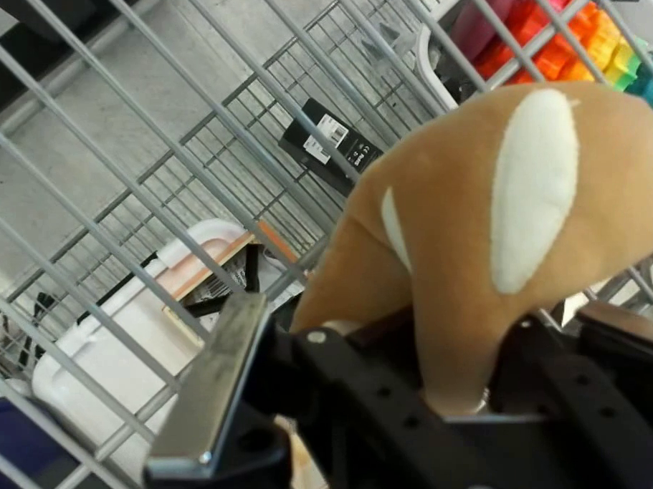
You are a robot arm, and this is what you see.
Question: what is distance between the bread roll @ column 453, row 189 and the spot at pixel column 279, row 199
I need it in m. Number only.
Answer: 0.721

Question: In terms of depth, which comes first from the camera: the bread roll @ column 453, row 189 or the spot at pixel column 156, row 459?
Answer: spot at pixel column 156, row 459

Question: Between the spot at pixel column 601, row 396 and the spot at pixel column 363, row 356, what's the distance (m)? Number only.
Answer: 0.048

Question: If I drew a straight line from the spot at pixel column 379, row 76 to the spot at pixel column 128, row 128, how long would it be (m)? Number only.
Answer: 0.424

Question: Which is closer: the spot at pixel column 132, row 61, the spot at pixel column 601, row 396?
Answer: spot at pixel column 601, row 396

Question: Using depth, how far is the spot at pixel column 156, row 459 from the spot at pixel column 132, row 61 (m)? Number only.
Answer: 0.918

Question: Is the spot at pixel column 363, row 356 or is the spot at pixel column 279, row 199 the farther one from the camera?
Answer: spot at pixel column 279, row 199

